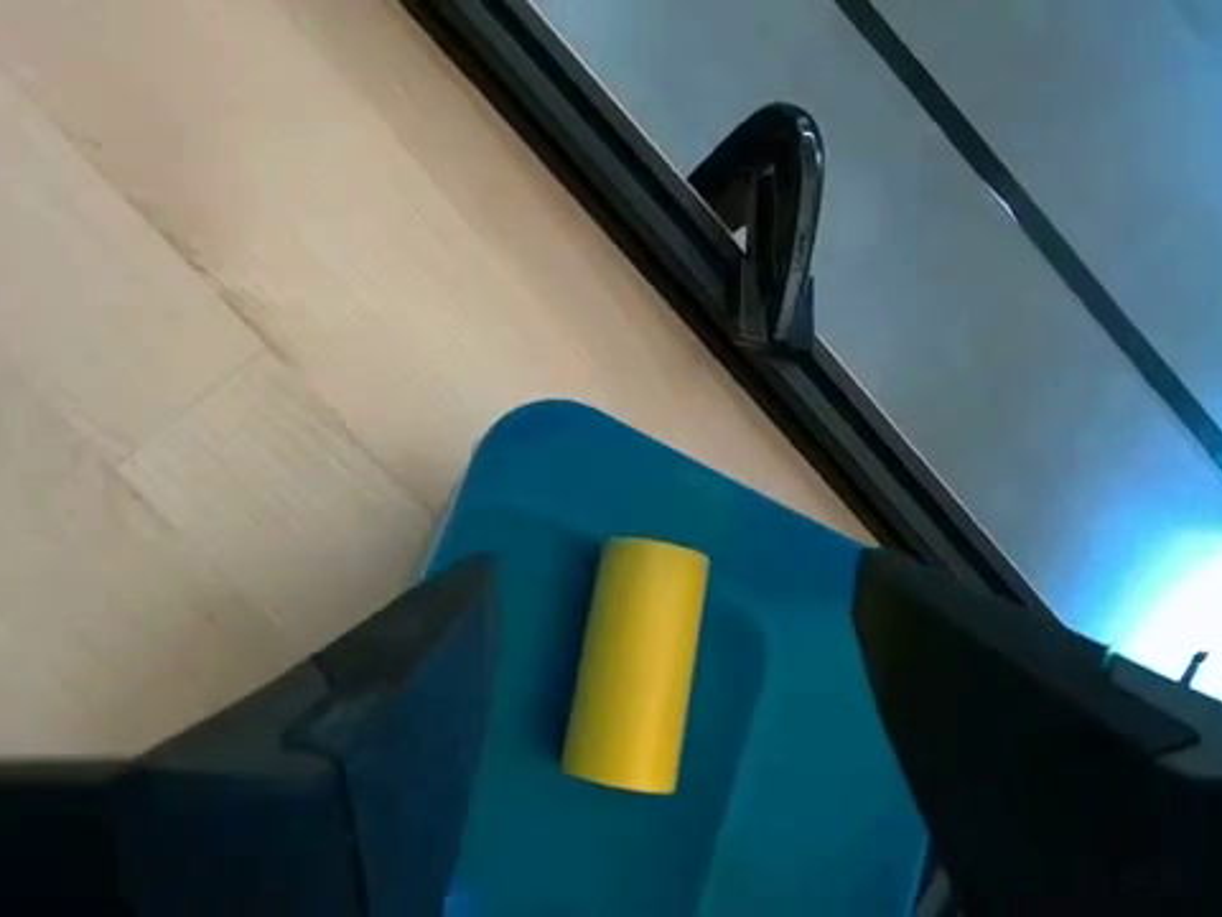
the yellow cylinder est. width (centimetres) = 3
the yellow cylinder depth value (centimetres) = 21
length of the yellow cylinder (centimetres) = 6
